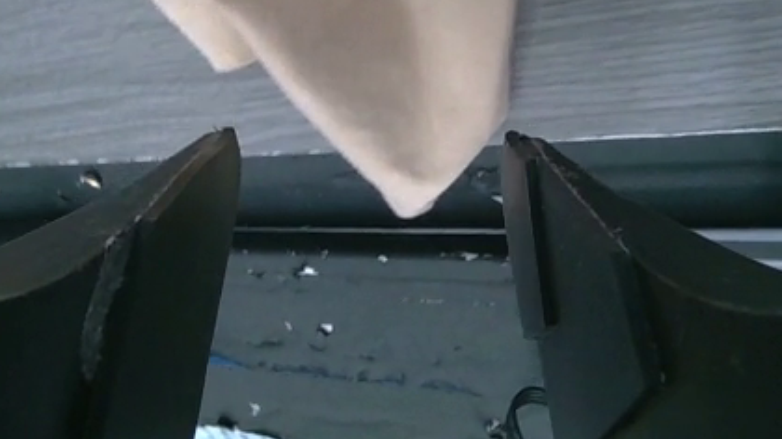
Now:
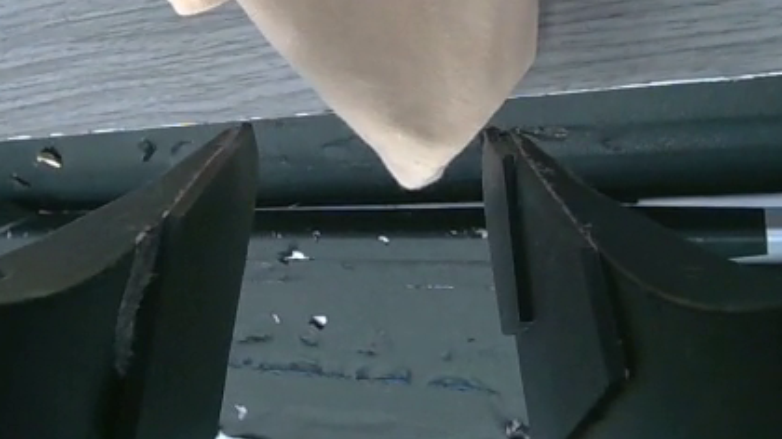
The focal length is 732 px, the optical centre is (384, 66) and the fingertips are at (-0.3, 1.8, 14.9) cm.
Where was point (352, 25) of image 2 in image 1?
[355, 88]
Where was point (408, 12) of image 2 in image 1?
[403, 73]
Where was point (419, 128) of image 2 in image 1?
[411, 169]
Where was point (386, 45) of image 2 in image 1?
[385, 101]
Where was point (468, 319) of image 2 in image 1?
[455, 329]
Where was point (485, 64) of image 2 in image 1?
[466, 117]
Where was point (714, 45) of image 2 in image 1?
[651, 108]
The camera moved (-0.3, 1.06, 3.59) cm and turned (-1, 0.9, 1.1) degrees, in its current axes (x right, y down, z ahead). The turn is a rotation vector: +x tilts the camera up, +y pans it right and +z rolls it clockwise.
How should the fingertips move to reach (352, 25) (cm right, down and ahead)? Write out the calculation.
Match in image 1: (355, 88)
Lens distortion: small
Without the rotation = (355, 88) rotated by (1, -0.9, -1.1) degrees = (344, 76)
Shift in y = 76 - 25 = 51 px
Pixels from centre = 76 - 66 = 10 px
Depth = (focal length · move down - pixels from centre · move ahead) / shift = (732 · 1.06 - 10 · 3.59) / 51 = (775.92 - 35.9) / 51 = 740.02 / 51 = 14.5 cm
Right of the camera = (x - centre x) · depth / focal length = (352 - 384) · 14.5 / 732 = -0.6 cm
Down from the camera = (y - centre y) · depth / focal length = (25 - 66) · 14.5 / 732 = -0.8 cm
From the fingertips = (right, down, depth) - fingertips = (-0.6, -0.8, 14.5) - (-0.3, 1.8, 14.9) = (-0.3, -2.6, -0.4) cm
Between the fingers? no
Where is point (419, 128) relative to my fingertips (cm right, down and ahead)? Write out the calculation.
Match in image 1: (411, 169)
Lens distortion: small
Without the rotation = (411, 169) rotated by (1, -0.9, -1.1) degrees = (401, 156)
Shift in y = 156 - 128 = 28 px
Pixels from centre = 156 - 66 = 90 px
Depth = (focal length · move down - pixels from centre · move ahead) / shift = (732 · 1.06 - 90 · 3.59) / 28 = (775.92 - 323.1) / 28 = 452.82 / 28 = 16.2 cm
Right of the camera = (x - centre x) · depth / focal length = (419 - 384) · 16.2 / 732 = 0.8 cm
Down from the camera = (y - centre y) · depth / focal length = (128 - 66) · 16.2 / 732 = 1.4 cm
From the fingertips = (right, down, depth) - fingertips = (0.8, 1.4, 16.2) - (-0.3, 1.8, 14.9) = (1.1, -0.4, 1.3) cm
Between the fingers? maybe
